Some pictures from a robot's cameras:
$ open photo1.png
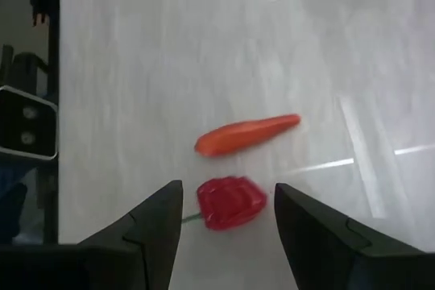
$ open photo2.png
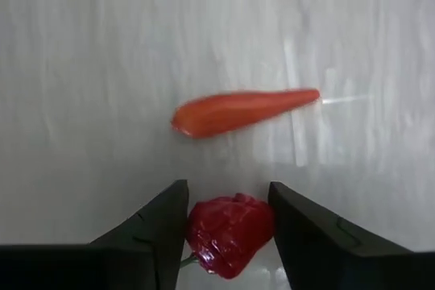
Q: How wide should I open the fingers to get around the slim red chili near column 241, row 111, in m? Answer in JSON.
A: {"value_m": 0.014}
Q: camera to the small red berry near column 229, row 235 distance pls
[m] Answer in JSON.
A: {"value_m": 0.091}
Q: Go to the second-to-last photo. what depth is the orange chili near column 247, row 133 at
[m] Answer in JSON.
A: {"value_m": 0.143}
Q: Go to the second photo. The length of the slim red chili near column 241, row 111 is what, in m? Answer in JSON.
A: {"value_m": 0.061}
